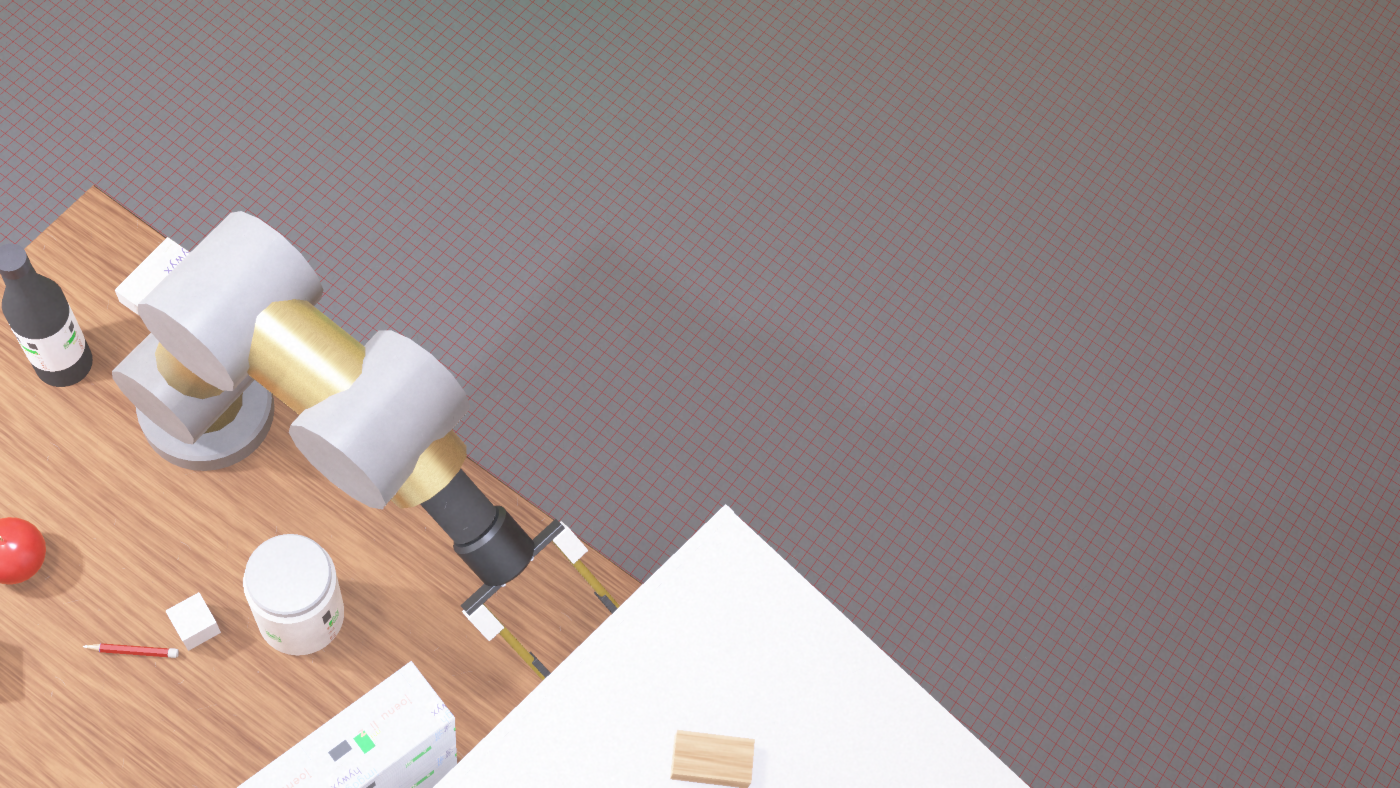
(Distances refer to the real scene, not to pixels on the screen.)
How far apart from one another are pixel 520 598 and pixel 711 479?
3.575 ft

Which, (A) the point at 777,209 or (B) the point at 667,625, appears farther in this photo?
(A) the point at 777,209

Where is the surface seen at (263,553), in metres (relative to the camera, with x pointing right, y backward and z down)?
(-0.415, -1.615, 0.152)

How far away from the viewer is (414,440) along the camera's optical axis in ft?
4.700

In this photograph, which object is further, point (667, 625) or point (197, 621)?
point (197, 621)

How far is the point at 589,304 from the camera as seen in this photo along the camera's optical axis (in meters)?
2.944

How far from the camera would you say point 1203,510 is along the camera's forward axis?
2.922 meters

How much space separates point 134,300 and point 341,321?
3.448 ft

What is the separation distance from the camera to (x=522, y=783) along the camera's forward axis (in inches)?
46.85

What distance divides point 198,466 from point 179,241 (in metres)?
1.235

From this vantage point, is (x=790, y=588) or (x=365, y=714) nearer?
(x=790, y=588)

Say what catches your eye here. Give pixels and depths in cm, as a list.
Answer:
- pencil (134, 650): 169.1 cm
- block (712, 759): 119.3 cm

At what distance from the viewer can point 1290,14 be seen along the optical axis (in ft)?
11.153

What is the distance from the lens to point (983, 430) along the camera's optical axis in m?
2.935

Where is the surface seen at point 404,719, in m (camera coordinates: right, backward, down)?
(-0.242, -1.390, 0.266)

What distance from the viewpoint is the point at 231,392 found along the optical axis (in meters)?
1.698

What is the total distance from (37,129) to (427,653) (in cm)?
167.0

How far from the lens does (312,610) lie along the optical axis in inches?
63.56
